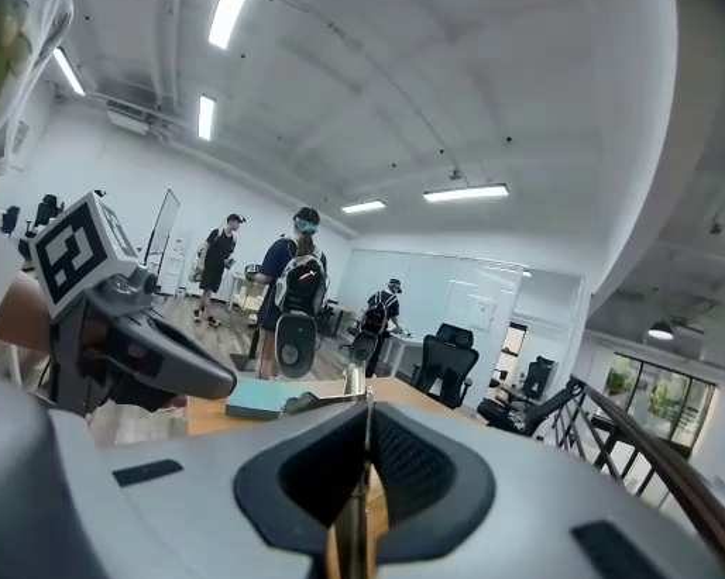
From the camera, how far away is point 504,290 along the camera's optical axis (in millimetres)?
2879

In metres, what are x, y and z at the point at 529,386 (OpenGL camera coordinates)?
(2.775, -1.601, -2.713)

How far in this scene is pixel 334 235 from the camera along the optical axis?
5.512m

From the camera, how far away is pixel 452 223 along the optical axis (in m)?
3.831

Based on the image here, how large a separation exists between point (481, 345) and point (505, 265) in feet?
4.404

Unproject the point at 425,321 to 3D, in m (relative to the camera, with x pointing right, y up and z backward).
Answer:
(1.142, -0.587, -3.697)

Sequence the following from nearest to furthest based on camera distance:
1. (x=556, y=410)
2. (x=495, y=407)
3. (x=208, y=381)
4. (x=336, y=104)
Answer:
(x=208, y=381)
(x=556, y=410)
(x=495, y=407)
(x=336, y=104)

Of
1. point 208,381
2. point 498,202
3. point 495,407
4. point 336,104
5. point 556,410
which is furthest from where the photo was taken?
point 498,202

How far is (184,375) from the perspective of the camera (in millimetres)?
121

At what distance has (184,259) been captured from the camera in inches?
143.12

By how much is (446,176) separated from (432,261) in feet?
5.150

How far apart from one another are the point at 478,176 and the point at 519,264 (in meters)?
1.525

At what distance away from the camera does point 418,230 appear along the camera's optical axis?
4.402 m

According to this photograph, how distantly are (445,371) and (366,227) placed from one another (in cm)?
462.0

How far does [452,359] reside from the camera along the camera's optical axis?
5.617ft

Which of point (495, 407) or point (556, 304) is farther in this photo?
point (556, 304)

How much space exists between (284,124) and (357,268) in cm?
355.9

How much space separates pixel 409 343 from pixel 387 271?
85.86 inches

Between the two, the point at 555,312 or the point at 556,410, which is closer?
the point at 556,410

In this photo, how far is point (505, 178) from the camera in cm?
255.3

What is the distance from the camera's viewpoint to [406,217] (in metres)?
4.730

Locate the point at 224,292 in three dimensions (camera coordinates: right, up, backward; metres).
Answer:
(-2.922, -0.037, -4.059)

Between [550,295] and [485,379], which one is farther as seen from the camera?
[550,295]
